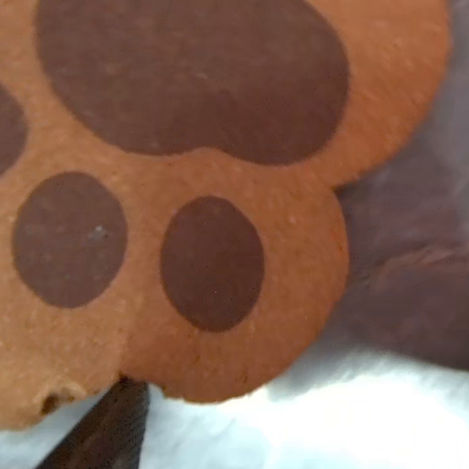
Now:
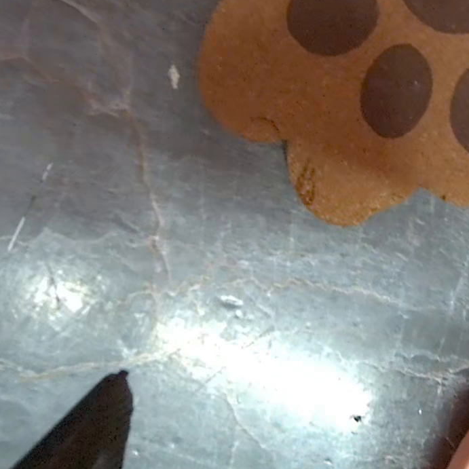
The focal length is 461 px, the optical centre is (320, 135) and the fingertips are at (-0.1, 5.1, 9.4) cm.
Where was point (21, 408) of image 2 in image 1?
out of view
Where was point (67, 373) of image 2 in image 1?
out of view
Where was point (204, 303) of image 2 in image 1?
out of view
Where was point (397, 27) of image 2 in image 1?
[61, 147]
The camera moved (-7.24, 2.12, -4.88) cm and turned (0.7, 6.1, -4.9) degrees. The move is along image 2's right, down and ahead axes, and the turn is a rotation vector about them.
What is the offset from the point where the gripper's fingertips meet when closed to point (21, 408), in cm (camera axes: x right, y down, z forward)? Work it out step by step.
In image 1: out of view, so can't triangulate
Estimated depth ≈ 13.1 cm
Right of the camera ≈ -8.6 cm
Down from the camera ≈ 7.3 cm
From the fingertips = (right, down, depth) − fingertips = (-8.6, 7.3, 13.1) − (-0.1, 5.1, 9.4) = (-8.5, 2.2, 3.7) cm
Would closing now pinch that exact spot? no
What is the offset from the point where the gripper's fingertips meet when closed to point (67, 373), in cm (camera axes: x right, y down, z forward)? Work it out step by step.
In image 1: out of view, so can't triangulate
Estimated depth ≈ 13.1 cm
Right of the camera ≈ -7.2 cm
Down from the camera ≈ 6.4 cm
From the fingertips = (right, down, depth) − fingertips = (-7.2, 6.4, 13.1) − (-0.1, 5.1, 9.4) = (-7.1, 1.3, 3.7) cm
Would closing now pinch that exact spot? no
